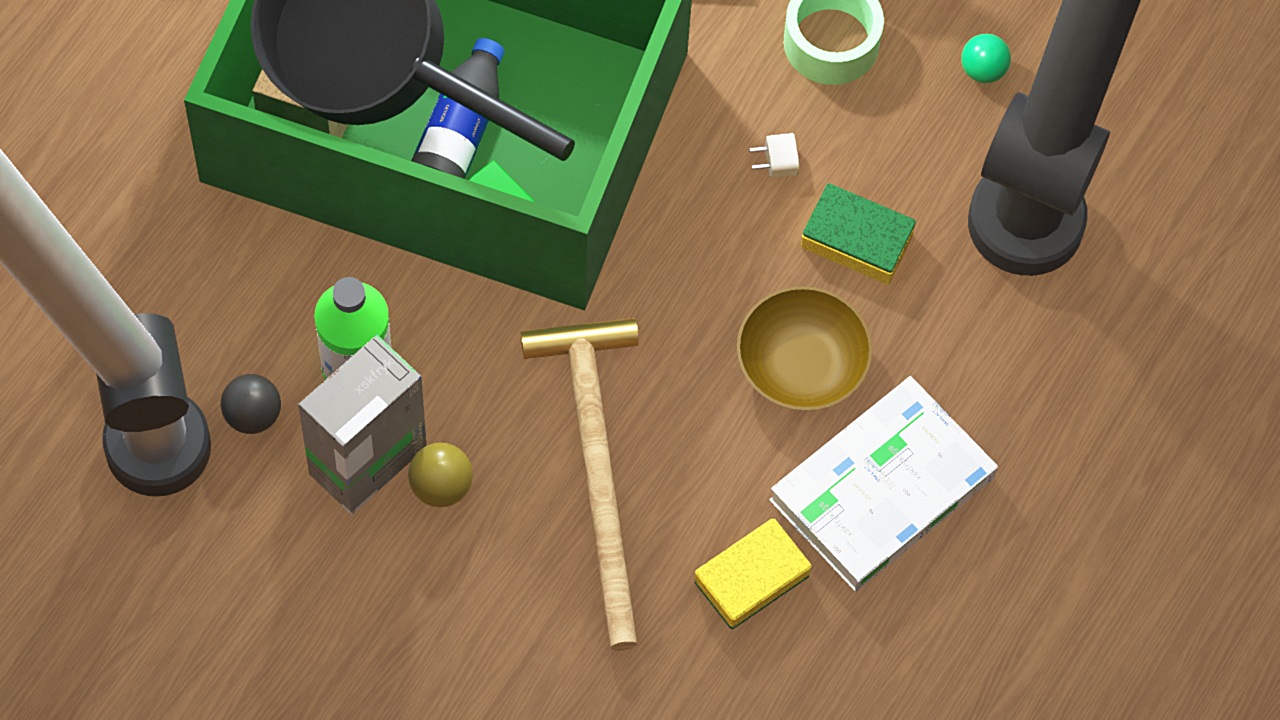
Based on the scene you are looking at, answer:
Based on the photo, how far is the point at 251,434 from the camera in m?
3.402

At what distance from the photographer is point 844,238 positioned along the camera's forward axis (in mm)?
3465

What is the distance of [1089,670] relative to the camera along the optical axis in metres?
3.329

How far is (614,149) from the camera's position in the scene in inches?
131.64

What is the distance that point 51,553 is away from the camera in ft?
10.986

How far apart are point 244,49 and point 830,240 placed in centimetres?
59.3

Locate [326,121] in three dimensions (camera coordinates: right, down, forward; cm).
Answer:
(-30.1, -22.9, 344.6)

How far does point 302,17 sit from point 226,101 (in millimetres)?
137

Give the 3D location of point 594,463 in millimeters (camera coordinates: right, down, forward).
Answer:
(-43, 97, 3372)

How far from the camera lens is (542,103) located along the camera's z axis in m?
3.549

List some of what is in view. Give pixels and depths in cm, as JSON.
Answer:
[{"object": "book", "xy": [883, 483], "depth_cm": 336.6}, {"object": "bowl", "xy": [804, 348], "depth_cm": 344.9}]

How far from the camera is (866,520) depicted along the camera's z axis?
131.92 inches

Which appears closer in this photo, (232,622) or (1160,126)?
(232,622)

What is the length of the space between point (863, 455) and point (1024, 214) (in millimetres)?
280

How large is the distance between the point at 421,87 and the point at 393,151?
5.55 inches

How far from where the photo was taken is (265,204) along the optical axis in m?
3.500
